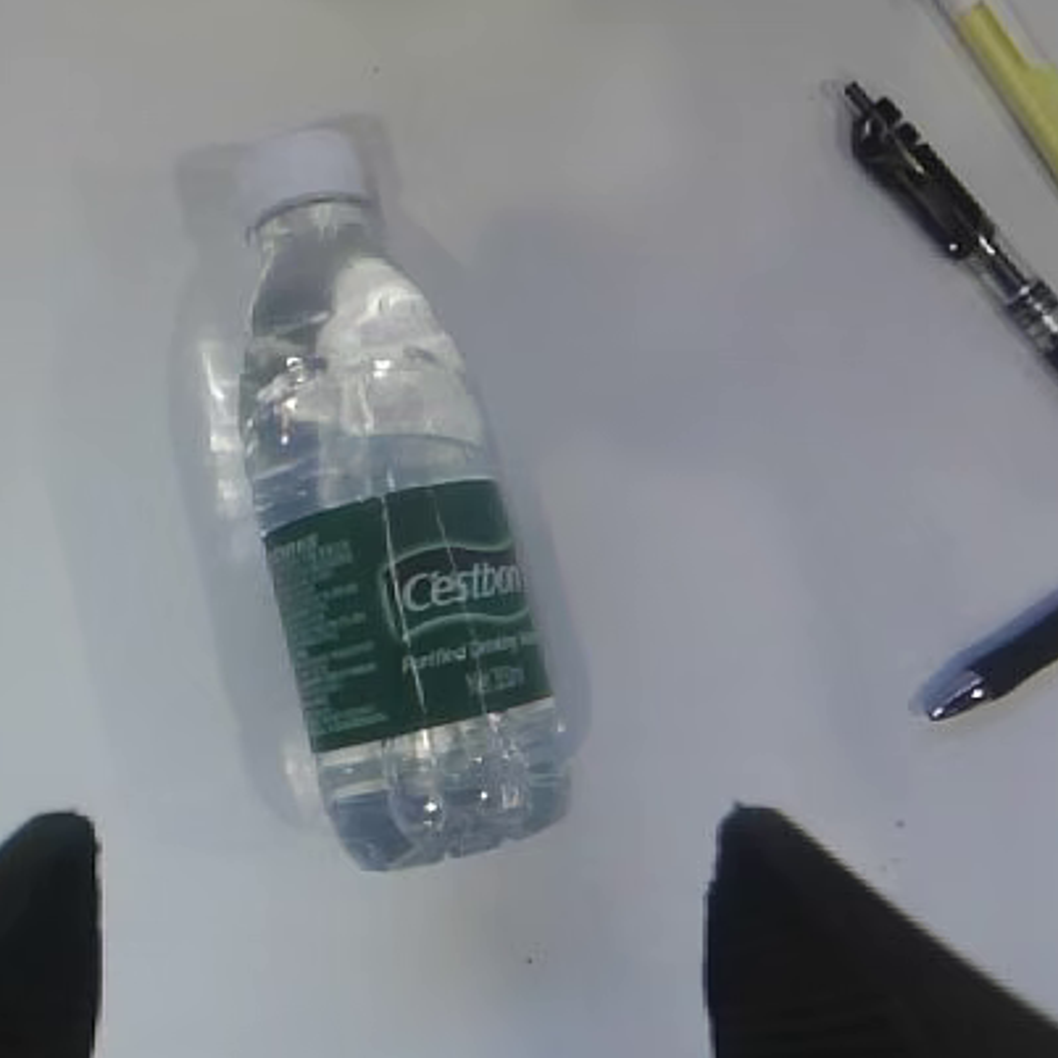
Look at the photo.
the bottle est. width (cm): 5.6
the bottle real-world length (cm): 17.5
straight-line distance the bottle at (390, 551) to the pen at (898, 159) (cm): 19.2
